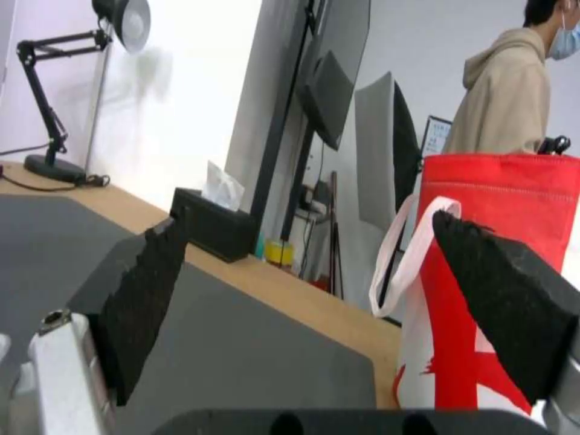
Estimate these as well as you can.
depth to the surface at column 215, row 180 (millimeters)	814
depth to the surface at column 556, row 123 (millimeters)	2541
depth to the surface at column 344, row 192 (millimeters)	3121
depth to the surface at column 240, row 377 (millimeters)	396
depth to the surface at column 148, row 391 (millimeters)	321
